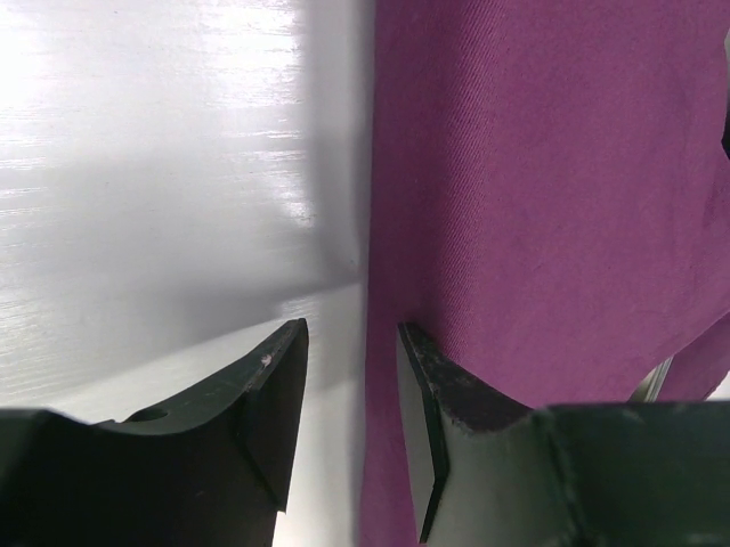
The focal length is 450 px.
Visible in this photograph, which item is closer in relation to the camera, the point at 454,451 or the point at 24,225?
the point at 454,451

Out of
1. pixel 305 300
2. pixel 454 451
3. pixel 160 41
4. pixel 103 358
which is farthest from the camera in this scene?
pixel 305 300

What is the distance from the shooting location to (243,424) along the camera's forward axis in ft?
0.254

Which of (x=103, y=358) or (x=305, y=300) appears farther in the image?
(x=305, y=300)

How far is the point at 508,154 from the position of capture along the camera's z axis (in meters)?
0.124

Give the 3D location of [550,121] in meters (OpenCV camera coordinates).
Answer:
(0.052, -0.045, 0.126)

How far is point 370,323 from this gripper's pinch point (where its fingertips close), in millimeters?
17

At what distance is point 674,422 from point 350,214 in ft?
0.411

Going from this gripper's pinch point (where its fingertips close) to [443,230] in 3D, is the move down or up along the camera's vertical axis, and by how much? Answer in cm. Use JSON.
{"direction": "up", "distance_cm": 3.0}

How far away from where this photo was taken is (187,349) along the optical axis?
143 millimetres

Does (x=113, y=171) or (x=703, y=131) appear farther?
(x=703, y=131)

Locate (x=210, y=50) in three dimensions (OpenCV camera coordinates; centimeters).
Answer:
(-4.0, -5.8, 11.1)

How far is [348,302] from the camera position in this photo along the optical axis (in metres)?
0.167

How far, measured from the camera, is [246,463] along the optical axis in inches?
3.11

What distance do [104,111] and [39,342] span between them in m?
0.065

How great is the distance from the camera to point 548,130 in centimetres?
12.7

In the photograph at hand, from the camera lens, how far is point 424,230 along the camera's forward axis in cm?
13.0

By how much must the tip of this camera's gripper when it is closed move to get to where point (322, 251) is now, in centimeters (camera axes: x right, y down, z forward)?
(-1.0, -2.6, 0.3)

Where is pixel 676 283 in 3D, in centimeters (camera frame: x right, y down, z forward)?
(14.2, 0.1, 20.3)

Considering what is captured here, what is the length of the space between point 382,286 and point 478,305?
0.032 metres

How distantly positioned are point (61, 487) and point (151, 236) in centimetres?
9.7

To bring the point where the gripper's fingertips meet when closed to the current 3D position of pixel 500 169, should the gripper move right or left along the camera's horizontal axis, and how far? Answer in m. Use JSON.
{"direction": "right", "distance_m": 0.043}

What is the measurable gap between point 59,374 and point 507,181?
0.459ft

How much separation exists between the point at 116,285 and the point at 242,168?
0.158 feet

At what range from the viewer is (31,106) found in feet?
0.324

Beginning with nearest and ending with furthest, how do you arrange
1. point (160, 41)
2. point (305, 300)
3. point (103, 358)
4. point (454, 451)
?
point (454, 451), point (160, 41), point (103, 358), point (305, 300)

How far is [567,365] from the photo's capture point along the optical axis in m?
0.188
